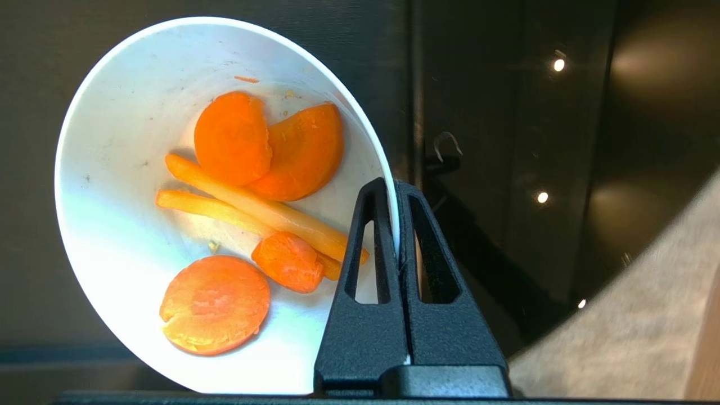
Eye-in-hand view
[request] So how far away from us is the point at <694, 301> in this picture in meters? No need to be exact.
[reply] Approx. 0.70 m.
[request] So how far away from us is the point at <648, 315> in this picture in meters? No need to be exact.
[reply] Approx. 0.71 m.
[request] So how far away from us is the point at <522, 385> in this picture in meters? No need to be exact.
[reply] Approx. 0.76 m.
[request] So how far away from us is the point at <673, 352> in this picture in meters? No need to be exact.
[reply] Approx. 0.74 m.
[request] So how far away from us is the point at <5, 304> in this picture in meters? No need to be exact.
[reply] Approx. 0.20 m.
